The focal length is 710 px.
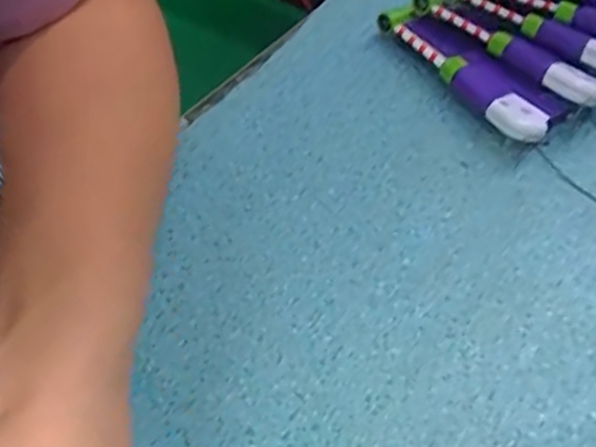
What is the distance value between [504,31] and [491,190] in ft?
0.335

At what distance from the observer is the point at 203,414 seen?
11.27 inches

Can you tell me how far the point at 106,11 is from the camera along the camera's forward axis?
0.314 metres

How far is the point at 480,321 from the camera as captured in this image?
0.310m

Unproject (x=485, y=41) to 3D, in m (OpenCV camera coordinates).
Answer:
(0.103, -0.100, 0.392)

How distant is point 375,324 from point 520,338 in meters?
0.063

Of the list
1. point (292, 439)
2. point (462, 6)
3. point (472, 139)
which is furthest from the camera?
point (462, 6)

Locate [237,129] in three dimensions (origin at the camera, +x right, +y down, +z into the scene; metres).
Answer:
(-0.033, -0.051, 0.390)

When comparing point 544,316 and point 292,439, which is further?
point 544,316

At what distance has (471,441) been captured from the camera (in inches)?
10.92

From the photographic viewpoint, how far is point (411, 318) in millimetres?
313

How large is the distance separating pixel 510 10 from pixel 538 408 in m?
0.233

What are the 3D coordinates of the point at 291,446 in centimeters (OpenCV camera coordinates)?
(-0.3, 8.8, 27.9)

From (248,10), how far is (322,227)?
0.630m

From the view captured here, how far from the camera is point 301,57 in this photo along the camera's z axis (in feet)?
1.396

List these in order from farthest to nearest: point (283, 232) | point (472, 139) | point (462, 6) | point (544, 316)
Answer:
point (462, 6)
point (472, 139)
point (283, 232)
point (544, 316)

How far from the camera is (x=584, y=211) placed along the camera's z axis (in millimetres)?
349

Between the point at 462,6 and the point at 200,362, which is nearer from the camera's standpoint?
the point at 200,362

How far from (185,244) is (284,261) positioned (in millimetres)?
48

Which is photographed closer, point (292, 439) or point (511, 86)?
point (292, 439)

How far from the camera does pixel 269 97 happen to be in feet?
1.330

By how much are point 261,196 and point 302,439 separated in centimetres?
12.5

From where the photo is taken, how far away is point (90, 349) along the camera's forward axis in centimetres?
22.0
